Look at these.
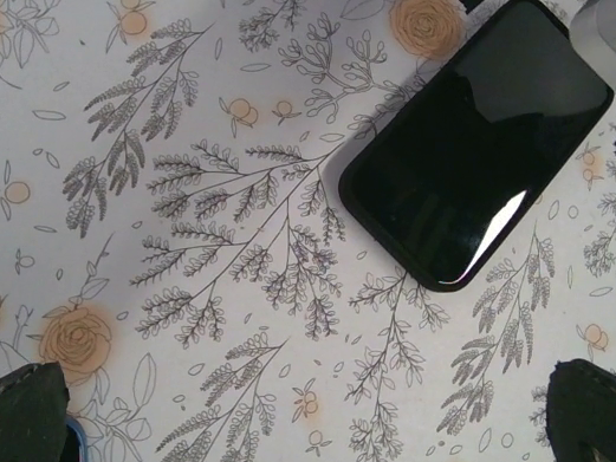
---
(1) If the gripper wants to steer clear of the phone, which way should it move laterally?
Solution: Left.
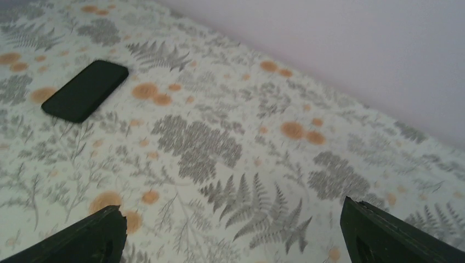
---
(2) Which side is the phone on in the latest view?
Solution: Left.
